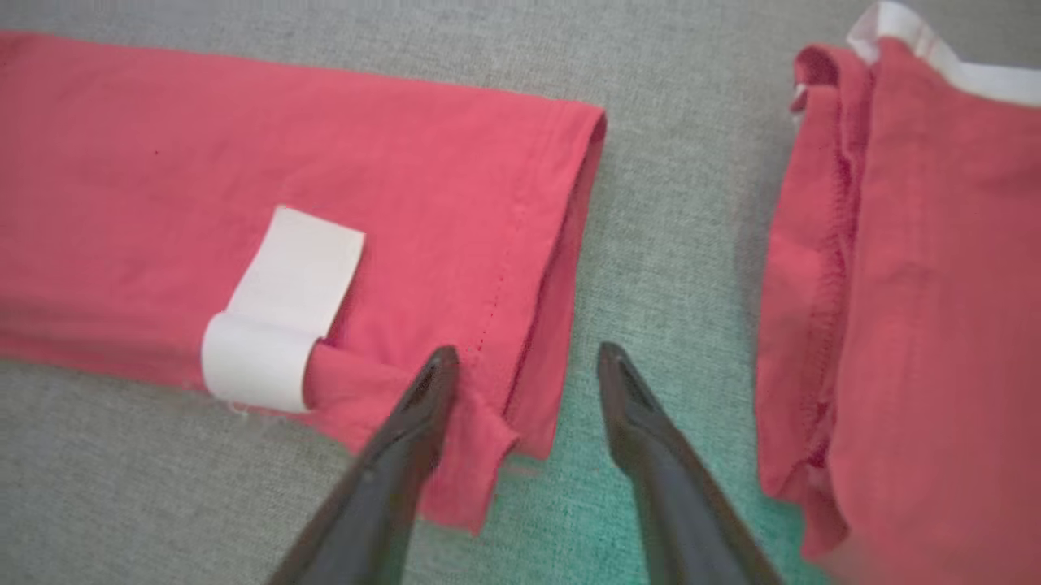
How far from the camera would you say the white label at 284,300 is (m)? 0.117 m.
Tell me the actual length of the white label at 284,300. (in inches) 2.3 in.
